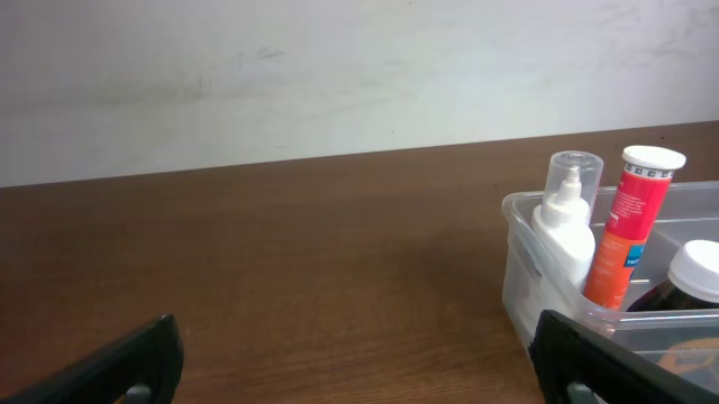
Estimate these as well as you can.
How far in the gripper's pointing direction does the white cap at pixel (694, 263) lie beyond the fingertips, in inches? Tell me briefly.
Roughly 3.6 in.
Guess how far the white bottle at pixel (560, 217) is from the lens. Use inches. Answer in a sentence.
Its depth is about 9.7 in.
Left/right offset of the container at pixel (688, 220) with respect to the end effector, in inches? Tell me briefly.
Around 11.2 in right.
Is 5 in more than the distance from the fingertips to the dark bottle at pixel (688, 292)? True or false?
false
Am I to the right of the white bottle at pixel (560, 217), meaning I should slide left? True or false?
false
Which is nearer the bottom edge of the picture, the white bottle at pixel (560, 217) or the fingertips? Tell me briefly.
The fingertips are closer to the bottom edge than the white bottle at pixel (560, 217).
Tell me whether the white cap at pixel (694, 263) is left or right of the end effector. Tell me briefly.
right
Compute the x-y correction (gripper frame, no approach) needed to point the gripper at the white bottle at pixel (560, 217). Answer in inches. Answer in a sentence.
Go 5.3 in right and 1.8 in down.
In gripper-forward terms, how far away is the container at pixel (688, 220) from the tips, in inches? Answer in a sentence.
That'd be 8.1 in.
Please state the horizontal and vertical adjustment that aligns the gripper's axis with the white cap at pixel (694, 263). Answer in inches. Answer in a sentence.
Aligning the claw with the white cap at pixel (694, 263) in the gripper's frame takes 7.1 in right and 1.7 in down.
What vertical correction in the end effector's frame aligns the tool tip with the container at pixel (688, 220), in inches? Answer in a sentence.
The gripper's vertical error to the container at pixel (688, 220), expressed in its own frame, is 3.1 in down.
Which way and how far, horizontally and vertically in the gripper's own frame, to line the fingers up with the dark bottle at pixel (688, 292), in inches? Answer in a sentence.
It's 7.0 in right and 2.3 in down in the gripper's frame.
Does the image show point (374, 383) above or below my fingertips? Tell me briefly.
Point (374, 383) appears below the fingertips in the image.
